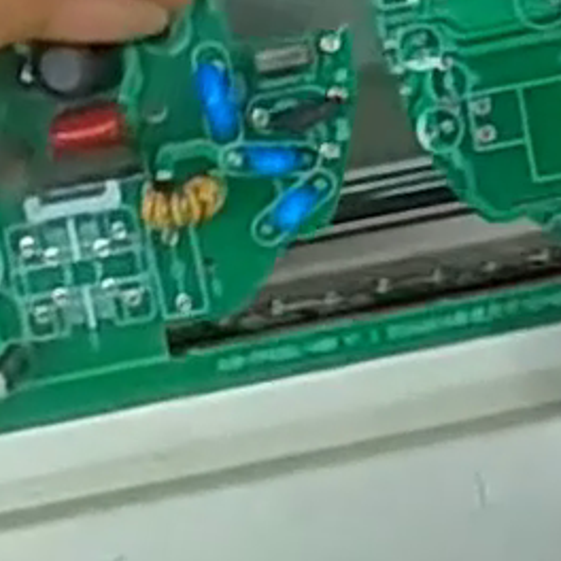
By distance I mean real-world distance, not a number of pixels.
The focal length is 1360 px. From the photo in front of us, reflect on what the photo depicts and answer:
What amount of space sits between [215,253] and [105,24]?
0.04 m

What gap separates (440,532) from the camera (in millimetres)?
191

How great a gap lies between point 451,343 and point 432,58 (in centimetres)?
4.1

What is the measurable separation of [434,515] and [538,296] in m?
0.04

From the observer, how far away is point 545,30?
0.19 metres

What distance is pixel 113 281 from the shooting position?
198 mm

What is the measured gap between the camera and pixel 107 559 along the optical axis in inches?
7.61

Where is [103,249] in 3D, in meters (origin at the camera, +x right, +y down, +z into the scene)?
(-0.025, -0.004, 0.198)

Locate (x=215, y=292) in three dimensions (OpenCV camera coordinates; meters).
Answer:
(-0.009, 0.002, 0.199)

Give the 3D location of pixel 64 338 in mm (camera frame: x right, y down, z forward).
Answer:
(-31, 8, 199)

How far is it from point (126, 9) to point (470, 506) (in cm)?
8.3

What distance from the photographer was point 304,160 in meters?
0.20

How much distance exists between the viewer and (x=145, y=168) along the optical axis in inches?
7.65

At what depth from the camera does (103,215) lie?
19.7cm

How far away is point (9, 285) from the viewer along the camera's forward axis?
0.651 feet

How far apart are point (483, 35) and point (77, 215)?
0.06 metres

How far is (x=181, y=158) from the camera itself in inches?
7.69

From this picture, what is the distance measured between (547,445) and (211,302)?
52 mm
